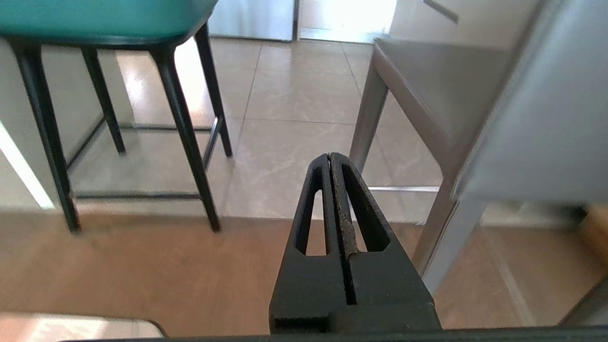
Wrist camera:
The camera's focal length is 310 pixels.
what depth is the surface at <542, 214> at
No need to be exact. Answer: Somewhere near 1079 millimetres.
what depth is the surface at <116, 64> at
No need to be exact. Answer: Somewhere near 1248 millimetres.
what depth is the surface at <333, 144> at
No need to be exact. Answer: Somewhere near 1326 millimetres.
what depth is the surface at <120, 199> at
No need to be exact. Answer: Somewhere near 811 millimetres.
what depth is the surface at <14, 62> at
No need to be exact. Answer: Somewhere near 774 millimetres.
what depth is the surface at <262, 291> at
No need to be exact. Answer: Somewhere near 790 millimetres.
